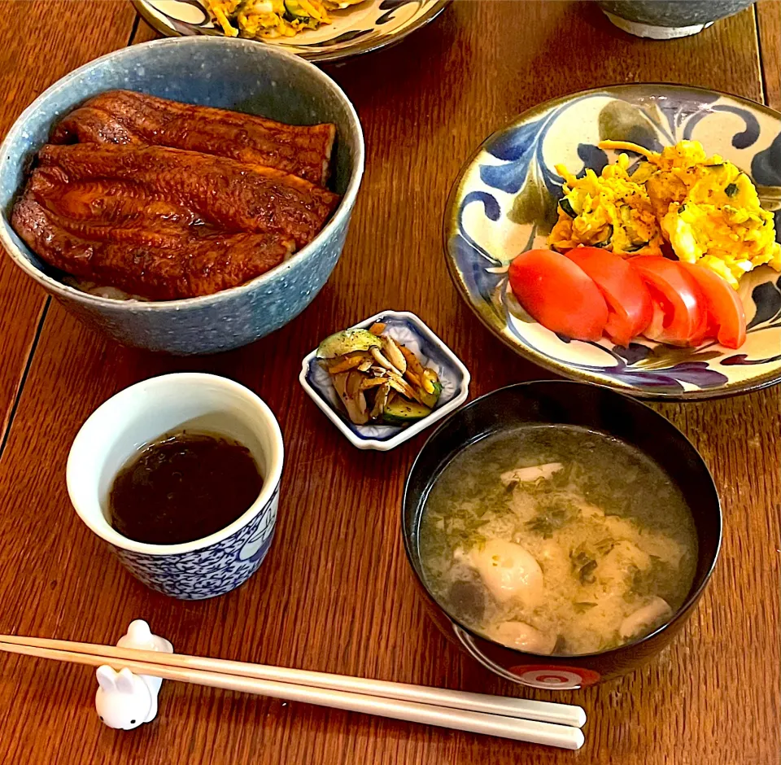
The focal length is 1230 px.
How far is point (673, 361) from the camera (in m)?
0.517
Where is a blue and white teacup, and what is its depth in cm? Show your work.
Location: (153, 423)
Endpoints: (145, 381), (221, 594)
Span in pixels = sqrt((221 - 145)^2 + (594 - 381)^2) = 226 px
True span ≈ 8.4 cm
Depth = focal length * true span / span in pixels = 1230 * 8.4 / 226 = 45.7 cm
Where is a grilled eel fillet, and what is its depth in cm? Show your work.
Location: (165, 217)
Endpoints: (14, 210), (321, 225)
Span in pixels = sqrt((321 - 14)^2 + (225 - 210)^2) = 307 px
True span ≈ 12.8 cm
Depth = focal length * true span / span in pixels = 1230 * 12.8 / 307 = 51.3 cm
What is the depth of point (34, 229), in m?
0.507
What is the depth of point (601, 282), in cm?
53.1
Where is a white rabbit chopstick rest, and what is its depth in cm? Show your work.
Location: (128, 687)
Endpoints: (117, 727), (147, 624)
Span in pixels = sqrt((147 - 117)^2 + (727 - 624)^2) = 107 px
True span ≈ 3.8 cm
Depth = focal length * true span / span in pixels = 1230 * 3.8 / 107 = 43.7 cm
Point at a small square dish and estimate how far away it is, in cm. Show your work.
Location: (427, 358)
Endpoints: (321, 408), (456, 356)
Span in pixels = sqrt((456 - 321)^2 + (408 - 356)^2) = 145 px
True span ≈ 6.0 cm
Depth = focal length * true span / span in pixels = 1230 * 6.0 / 145 = 50.9 cm
